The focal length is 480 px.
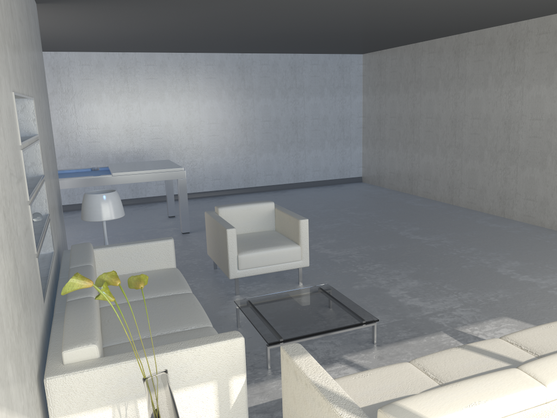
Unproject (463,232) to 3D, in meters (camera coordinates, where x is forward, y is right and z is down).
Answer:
(5.85, 2.24, 0.29)

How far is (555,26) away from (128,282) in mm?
5745

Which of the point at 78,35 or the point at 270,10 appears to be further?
the point at 78,35

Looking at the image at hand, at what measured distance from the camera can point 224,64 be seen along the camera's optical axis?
8.39 metres

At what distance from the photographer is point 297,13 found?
16.3 ft

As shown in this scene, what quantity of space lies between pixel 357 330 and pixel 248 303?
0.80m

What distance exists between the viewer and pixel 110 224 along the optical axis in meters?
6.88

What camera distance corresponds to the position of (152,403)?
169 centimetres

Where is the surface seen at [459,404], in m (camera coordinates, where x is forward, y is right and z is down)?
(1.49, 0.56, 0.60)

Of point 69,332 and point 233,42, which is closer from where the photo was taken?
point 69,332

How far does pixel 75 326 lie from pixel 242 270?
81.2 inches

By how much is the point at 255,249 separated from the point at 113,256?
1.17m

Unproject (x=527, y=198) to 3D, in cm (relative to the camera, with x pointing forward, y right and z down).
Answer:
(615, 317, -14)

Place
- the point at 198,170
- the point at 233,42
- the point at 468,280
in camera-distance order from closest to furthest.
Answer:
the point at 468,280 → the point at 233,42 → the point at 198,170

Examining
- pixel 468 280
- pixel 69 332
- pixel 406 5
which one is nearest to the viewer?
pixel 69 332

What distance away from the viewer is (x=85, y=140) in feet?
25.6

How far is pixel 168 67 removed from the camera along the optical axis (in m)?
8.06

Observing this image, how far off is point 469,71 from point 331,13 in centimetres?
281

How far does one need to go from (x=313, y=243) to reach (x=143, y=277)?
12.5 ft

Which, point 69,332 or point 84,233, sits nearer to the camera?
point 69,332

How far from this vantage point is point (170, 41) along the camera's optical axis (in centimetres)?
672

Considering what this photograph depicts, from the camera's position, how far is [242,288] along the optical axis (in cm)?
429

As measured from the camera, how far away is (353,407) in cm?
159
